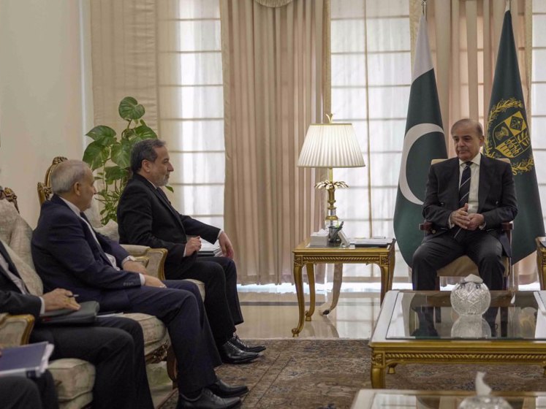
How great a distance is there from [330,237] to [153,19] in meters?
2.66

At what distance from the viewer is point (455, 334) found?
399cm

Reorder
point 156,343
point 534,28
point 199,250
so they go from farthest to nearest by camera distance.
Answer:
point 534,28 → point 199,250 → point 156,343

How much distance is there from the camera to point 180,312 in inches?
171

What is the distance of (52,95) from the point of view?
21.5ft

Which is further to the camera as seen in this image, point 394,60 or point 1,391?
point 394,60

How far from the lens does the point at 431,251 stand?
5779 mm

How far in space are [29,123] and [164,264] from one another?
170cm

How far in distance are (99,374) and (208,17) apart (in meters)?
4.38

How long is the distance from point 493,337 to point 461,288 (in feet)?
1.25

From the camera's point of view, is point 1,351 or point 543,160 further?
point 543,160

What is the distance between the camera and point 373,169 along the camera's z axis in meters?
7.34

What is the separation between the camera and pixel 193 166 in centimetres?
753

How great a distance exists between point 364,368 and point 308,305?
1.86 metres

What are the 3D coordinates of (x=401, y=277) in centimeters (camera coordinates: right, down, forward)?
(111, 63, 737)

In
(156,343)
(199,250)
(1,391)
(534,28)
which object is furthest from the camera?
(534,28)

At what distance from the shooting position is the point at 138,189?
516 cm

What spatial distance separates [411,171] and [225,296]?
227 centimetres

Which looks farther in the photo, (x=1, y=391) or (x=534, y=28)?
(x=534, y=28)

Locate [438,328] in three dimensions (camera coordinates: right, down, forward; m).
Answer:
(0.80, 0.60, 4.13)

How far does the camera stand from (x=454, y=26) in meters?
7.04

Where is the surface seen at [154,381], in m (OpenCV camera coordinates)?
(-0.70, 1.05, 5.08)

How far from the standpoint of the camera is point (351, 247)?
593 centimetres
